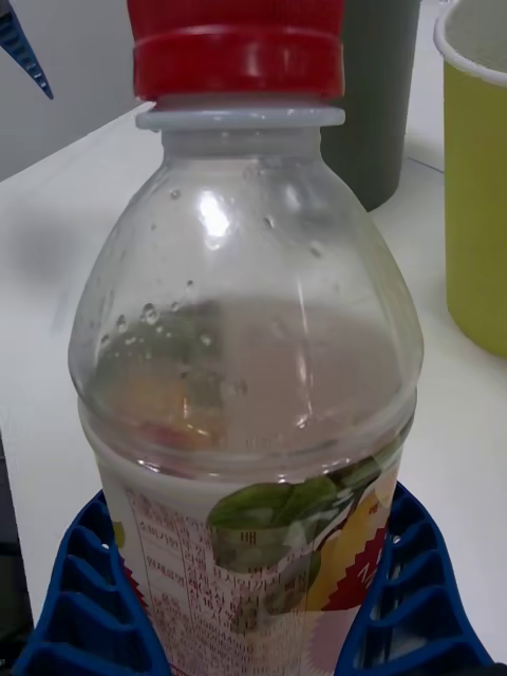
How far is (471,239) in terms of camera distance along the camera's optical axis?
0.910ft

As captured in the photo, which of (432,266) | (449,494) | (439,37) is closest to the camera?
(439,37)

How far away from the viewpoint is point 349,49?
1.132ft

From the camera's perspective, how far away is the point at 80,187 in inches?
28.90

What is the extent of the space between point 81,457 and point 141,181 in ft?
1.625

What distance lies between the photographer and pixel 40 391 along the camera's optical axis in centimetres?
44.2

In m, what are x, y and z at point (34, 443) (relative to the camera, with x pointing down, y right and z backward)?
(0.099, -0.208, -0.399)

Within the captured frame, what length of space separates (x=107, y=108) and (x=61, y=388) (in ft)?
2.897

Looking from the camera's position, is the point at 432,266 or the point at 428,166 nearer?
the point at 432,266

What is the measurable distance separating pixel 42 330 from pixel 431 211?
18.93 inches

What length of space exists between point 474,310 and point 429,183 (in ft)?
0.809

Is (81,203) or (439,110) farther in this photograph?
(81,203)

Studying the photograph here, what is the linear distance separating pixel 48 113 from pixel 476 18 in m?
0.945

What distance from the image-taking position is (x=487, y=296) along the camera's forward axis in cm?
29.9

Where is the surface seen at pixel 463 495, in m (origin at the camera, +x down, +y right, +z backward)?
(0.108, 0.149, -0.287)

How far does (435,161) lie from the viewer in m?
0.522

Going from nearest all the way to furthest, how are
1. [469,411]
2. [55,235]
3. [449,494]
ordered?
[449,494], [469,411], [55,235]

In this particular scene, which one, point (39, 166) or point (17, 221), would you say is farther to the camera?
point (39, 166)

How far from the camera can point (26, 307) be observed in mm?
543

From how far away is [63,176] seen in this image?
779 millimetres

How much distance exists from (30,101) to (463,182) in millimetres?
967

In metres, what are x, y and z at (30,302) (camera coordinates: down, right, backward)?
(-0.051, -0.291, -0.548)

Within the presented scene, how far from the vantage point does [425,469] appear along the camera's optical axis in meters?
0.304
